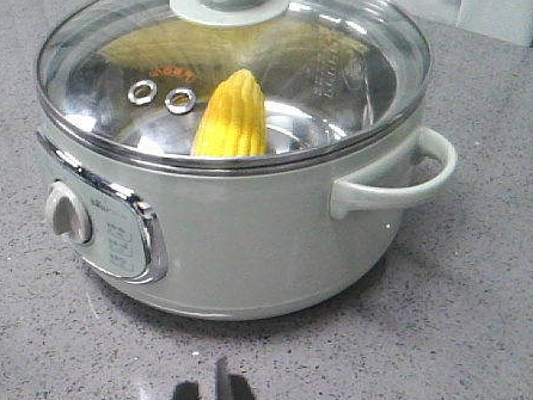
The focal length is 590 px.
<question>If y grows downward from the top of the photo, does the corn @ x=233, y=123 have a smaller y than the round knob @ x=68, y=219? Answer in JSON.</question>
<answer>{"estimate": "yes"}</answer>
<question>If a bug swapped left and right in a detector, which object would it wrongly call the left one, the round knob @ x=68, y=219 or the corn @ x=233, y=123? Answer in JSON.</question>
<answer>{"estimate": "the corn"}</answer>
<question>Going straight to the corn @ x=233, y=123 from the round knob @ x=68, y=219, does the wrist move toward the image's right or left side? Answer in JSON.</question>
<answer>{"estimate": "right"}</answer>
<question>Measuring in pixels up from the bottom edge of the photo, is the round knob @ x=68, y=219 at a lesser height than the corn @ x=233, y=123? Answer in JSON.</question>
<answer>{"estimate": "yes"}</answer>
